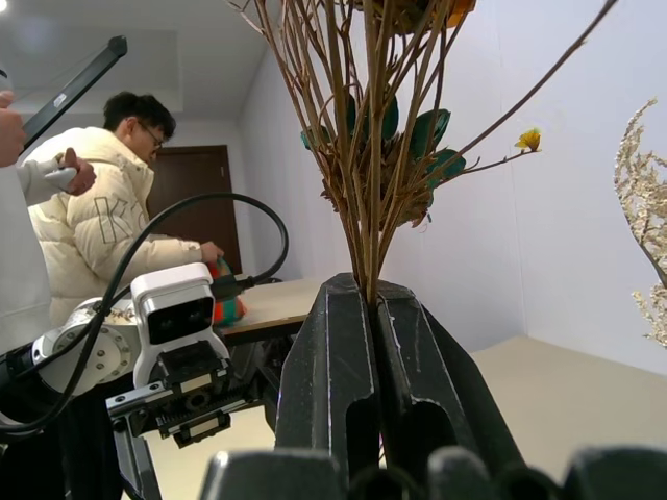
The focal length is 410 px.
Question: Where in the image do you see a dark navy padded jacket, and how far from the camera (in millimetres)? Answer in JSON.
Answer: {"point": null, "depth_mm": null}

Question: Give me the direct distance from the point at column 366, row 232 to the point at column 34, row 353. I need it in millimetres. Answer in JSON.
Answer: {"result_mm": 319}

Question: At which pixel can you see a pale jacket, and how far away, in millimetres? Answer in JSON.
Answer: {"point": [95, 239], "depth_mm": 999}

Question: does the camera sit more than 60 millimeters from the point at column 310, row 134
Answer in JSON.
Answer: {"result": true}

